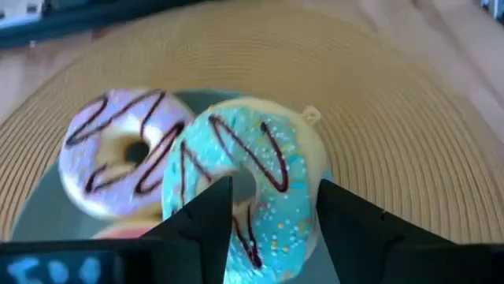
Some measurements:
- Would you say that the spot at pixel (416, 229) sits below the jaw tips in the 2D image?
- Yes
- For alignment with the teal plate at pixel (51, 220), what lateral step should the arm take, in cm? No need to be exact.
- Left 15 centimeters
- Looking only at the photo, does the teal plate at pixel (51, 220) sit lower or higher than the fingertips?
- Lower
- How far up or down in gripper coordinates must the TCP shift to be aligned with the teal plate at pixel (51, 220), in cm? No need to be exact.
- Down 6 centimeters
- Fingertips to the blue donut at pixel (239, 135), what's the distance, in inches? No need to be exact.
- About 1 inch
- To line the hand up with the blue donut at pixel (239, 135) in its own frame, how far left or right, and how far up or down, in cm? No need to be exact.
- Left 2 centimeters, up 2 centimeters
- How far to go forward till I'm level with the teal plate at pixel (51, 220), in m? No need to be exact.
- About 0.05 meters
